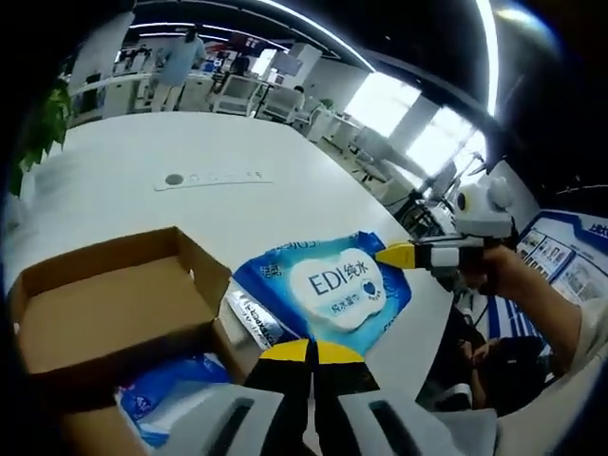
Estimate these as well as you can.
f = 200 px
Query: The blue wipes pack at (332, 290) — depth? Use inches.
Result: The blue wipes pack at (332, 290) has a depth from the camera of 6 inches.
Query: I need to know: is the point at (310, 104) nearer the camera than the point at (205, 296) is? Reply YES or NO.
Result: NO
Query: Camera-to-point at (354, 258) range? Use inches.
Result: From the viewpoint of this photo, the point at (354, 258) is 8 inches away.
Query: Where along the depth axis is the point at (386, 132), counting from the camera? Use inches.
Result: The point at (386, 132) appears at a camera distance of 147 inches.
